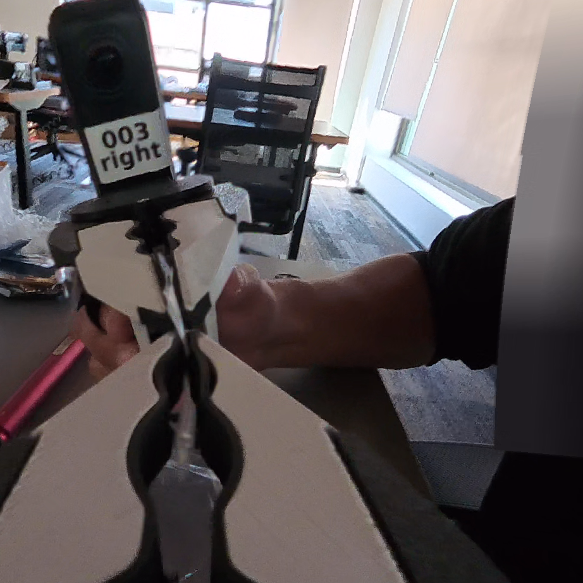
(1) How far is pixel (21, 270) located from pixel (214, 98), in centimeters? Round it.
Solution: 184 centimeters.
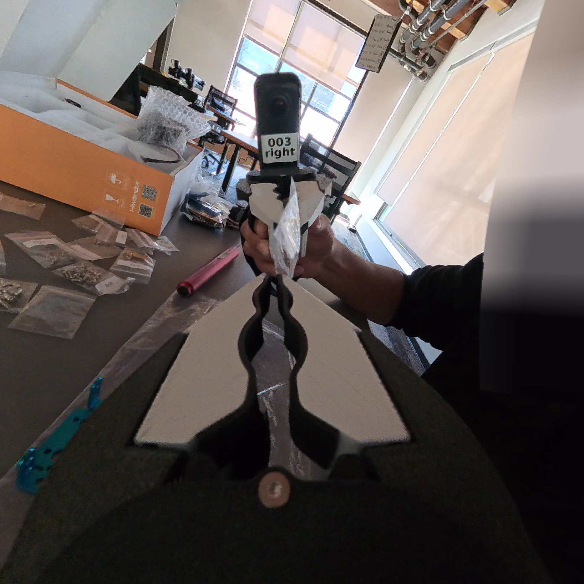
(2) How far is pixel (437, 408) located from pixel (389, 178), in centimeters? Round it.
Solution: 559 centimeters.
